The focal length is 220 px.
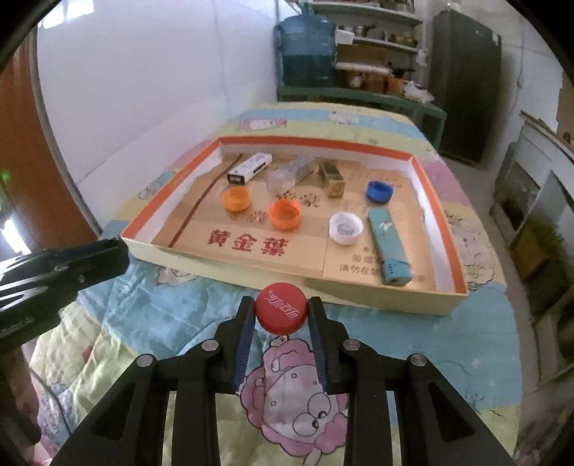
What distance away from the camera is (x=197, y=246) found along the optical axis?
0.658 feet

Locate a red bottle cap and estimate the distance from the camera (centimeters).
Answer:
(282,310), 11.4 centimeters

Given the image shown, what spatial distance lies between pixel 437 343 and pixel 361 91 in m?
1.041

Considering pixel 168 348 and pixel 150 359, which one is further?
pixel 168 348

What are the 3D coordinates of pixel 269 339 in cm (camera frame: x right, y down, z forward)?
(-0.9, 6.4, 14.1)

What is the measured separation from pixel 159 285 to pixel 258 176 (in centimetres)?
17.7

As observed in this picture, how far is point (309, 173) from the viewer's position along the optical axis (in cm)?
26.9

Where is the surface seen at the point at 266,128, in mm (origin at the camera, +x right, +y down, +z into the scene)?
(-34, -252, 426)

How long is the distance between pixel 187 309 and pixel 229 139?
10.56 inches

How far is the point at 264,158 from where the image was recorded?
28.7 centimetres

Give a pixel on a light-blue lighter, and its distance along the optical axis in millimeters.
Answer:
[387,246], 175 millimeters

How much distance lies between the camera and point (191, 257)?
0.157m

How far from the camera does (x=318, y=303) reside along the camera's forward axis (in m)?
0.113

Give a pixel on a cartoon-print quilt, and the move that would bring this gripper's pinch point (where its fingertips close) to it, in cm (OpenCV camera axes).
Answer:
[293,391], offset (0.6, 5.4, -1.3)

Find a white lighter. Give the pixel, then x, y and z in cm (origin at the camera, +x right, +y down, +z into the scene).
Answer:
(249, 169), at (-4.0, -9.5, 26.1)

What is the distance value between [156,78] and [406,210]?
1.413 feet

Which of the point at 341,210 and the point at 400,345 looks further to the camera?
the point at 341,210

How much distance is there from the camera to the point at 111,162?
228mm

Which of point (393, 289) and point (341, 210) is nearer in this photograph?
point (393, 289)

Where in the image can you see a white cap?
[346, 228]

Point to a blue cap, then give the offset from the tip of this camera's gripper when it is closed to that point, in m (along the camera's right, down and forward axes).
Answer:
(380, 191), offset (0.106, -0.097, 0.092)

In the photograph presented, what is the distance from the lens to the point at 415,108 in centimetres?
71.8

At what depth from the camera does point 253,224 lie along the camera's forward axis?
21.4cm
